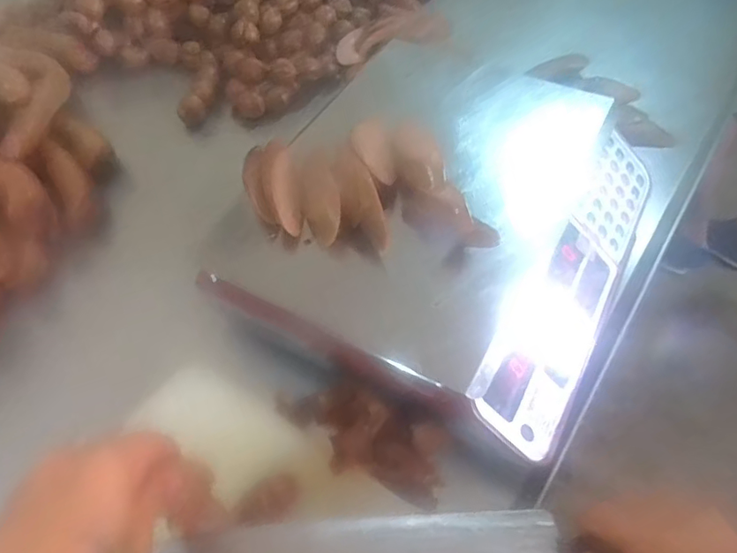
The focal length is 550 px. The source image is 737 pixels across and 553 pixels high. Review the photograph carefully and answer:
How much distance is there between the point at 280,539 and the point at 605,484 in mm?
1125

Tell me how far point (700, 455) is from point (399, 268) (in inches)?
48.36

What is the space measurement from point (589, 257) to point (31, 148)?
60.5 cm

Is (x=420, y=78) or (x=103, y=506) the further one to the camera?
(x=420, y=78)

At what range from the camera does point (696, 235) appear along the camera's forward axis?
1334mm

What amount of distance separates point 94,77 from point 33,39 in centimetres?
8.3

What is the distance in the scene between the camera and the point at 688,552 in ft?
1.007

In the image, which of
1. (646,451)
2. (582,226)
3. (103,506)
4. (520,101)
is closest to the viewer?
(103,506)

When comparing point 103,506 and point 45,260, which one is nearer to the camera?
point 103,506

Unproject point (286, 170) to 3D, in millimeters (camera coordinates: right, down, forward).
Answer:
(-67, -86, 454)

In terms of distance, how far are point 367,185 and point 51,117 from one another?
475 mm

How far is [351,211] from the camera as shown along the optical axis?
0.427 metres

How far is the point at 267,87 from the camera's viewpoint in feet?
2.330

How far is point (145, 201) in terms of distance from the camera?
66.0 cm

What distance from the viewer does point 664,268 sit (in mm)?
1384

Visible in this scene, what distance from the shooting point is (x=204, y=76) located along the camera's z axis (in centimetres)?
74.4

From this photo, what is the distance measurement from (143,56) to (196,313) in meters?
0.432

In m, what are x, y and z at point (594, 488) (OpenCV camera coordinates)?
(0.525, 0.490, 1.257)

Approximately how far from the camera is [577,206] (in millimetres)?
488

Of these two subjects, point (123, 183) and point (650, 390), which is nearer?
point (123, 183)

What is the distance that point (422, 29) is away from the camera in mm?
756

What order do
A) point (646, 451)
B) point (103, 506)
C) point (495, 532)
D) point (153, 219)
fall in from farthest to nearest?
point (646, 451) > point (153, 219) > point (495, 532) > point (103, 506)

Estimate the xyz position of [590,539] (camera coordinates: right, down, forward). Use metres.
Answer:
(0.137, 0.162, 0.335)
